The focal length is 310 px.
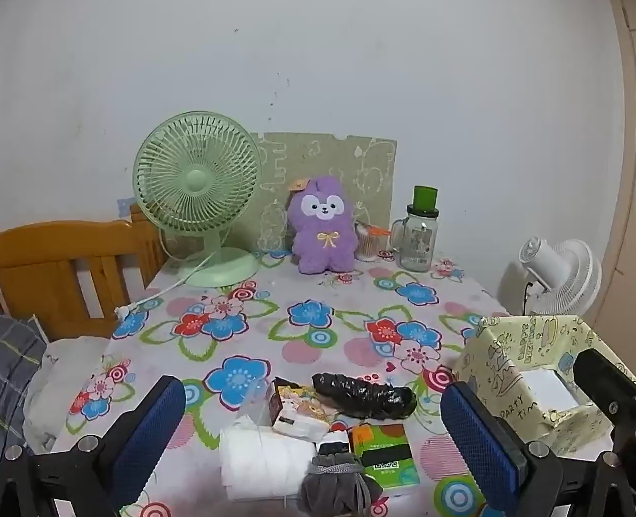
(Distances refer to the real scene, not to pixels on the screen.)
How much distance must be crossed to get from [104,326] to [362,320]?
2.373 feet

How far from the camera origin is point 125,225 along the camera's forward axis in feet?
2.045

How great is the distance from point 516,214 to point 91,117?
120.7 centimetres

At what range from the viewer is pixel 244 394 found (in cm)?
32.3

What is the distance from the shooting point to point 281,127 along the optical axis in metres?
0.649

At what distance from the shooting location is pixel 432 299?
1.804ft

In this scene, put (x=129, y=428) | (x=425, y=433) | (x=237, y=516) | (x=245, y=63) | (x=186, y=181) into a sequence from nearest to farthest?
(x=129, y=428), (x=237, y=516), (x=425, y=433), (x=186, y=181), (x=245, y=63)

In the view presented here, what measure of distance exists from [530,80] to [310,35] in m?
0.658

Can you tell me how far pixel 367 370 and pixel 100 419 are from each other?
0.339 metres

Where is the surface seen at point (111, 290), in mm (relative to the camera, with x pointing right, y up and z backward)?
(-546, -72, -683)

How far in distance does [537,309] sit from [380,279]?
54.4 cm

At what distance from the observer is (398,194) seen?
0.746 meters

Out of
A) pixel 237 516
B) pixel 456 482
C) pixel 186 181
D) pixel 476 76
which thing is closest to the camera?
pixel 237 516

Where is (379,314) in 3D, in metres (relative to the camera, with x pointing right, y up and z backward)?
(0.102, -0.091, -0.497)

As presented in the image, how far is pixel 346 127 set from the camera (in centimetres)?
67.0

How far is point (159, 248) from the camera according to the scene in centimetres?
66.5

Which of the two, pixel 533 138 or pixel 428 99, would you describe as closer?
pixel 428 99

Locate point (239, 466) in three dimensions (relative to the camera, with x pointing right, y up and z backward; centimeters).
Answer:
(-6.2, -16.1, -19.5)

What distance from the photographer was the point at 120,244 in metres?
0.639

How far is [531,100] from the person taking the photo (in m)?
0.676

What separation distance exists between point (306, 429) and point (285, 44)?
2.358 ft

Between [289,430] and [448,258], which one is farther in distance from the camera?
[448,258]

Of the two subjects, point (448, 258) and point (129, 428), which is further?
point (448, 258)
